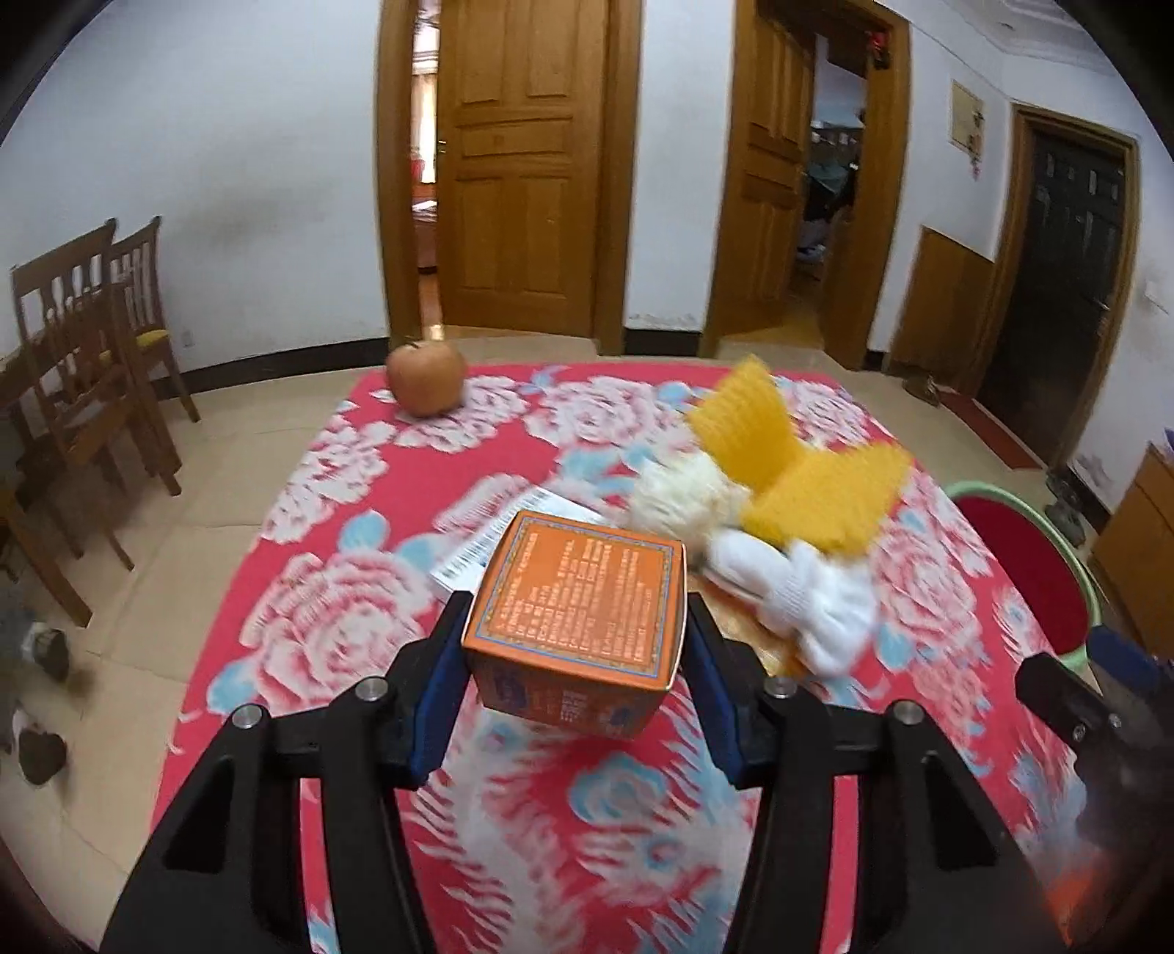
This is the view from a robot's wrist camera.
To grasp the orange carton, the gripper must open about 2 inches.
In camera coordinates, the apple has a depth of 13 inches.
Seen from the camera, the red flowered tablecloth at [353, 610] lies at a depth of 8 inches.
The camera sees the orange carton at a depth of 4 inches.
